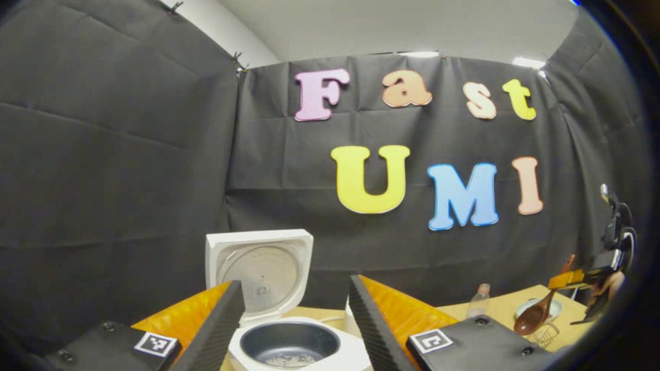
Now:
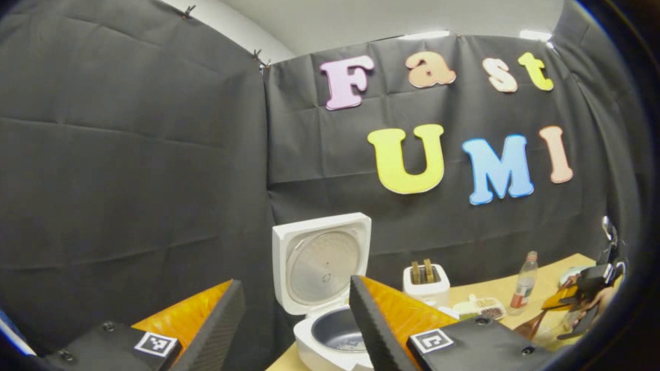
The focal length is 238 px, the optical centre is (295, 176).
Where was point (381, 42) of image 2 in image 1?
[363, 56]
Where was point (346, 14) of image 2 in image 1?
[338, 27]
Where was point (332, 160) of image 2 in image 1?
[292, 171]
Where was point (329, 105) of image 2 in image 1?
[298, 116]
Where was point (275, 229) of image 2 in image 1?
[209, 237]
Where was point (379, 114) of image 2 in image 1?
[347, 130]
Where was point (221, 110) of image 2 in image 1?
[189, 111]
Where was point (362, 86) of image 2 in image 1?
[334, 100]
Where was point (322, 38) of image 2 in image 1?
[307, 46]
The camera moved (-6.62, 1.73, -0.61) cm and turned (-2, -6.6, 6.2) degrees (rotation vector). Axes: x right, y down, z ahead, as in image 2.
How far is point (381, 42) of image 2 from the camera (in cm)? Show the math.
In image 1: (363, 56)
Lens distortion: too large to triangulate
Depth ~ 111.1 cm
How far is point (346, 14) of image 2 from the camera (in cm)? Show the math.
In image 1: (338, 27)
Lens distortion: too large to triangulate
Depth ~ 221.3 cm
